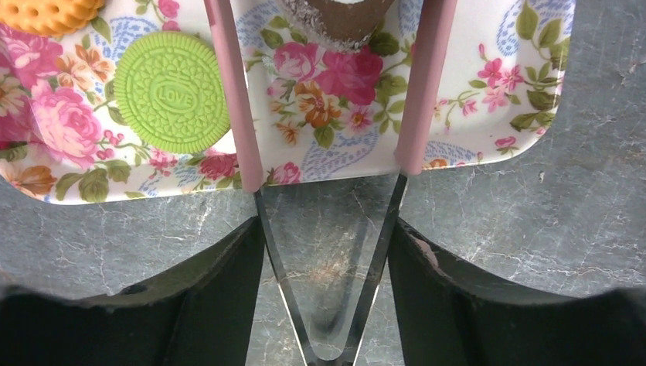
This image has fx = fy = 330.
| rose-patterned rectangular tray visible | True. |
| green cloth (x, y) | Not visible. |
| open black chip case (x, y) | Can't see any open black chip case. |
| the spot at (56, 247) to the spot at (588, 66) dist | 247 mm. |
